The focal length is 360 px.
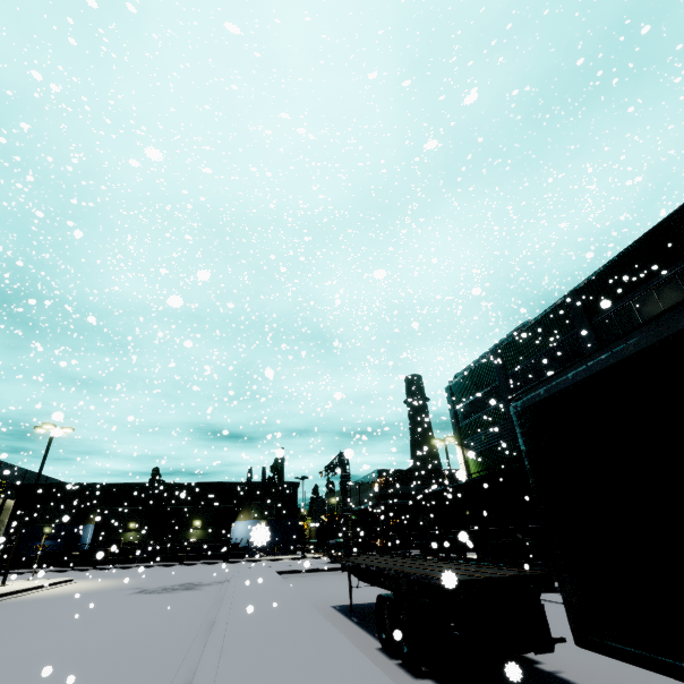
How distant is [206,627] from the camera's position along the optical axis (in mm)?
9876

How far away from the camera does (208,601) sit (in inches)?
584

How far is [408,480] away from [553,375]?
5547 centimetres

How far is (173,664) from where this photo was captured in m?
7.19

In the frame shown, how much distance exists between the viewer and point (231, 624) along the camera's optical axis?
9.22 meters

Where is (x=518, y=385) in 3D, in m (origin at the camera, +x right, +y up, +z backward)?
(13.17, -3.35, -27.25)

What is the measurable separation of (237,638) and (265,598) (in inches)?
244

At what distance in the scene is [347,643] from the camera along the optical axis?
7.12 meters

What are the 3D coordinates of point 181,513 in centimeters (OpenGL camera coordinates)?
(-2174, -2347, -4867)

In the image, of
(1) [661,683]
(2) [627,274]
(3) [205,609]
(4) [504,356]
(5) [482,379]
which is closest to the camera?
(1) [661,683]

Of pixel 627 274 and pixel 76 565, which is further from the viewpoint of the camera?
pixel 76 565

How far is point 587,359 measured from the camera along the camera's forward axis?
164 inches

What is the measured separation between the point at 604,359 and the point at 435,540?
2766 centimetres

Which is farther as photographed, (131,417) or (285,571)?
(285,571)

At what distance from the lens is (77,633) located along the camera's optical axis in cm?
1016

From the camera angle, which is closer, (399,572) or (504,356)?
(399,572)

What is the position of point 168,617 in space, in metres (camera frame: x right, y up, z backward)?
(-5.78, -9.22, -11.89)

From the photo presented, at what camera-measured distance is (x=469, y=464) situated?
106ft

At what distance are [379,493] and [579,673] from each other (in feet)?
156

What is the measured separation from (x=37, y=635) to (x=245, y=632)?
22.3ft

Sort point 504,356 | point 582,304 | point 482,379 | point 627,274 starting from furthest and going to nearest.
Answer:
point 482,379 > point 504,356 > point 582,304 > point 627,274

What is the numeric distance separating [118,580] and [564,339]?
35.5 meters

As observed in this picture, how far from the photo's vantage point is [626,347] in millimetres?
3653
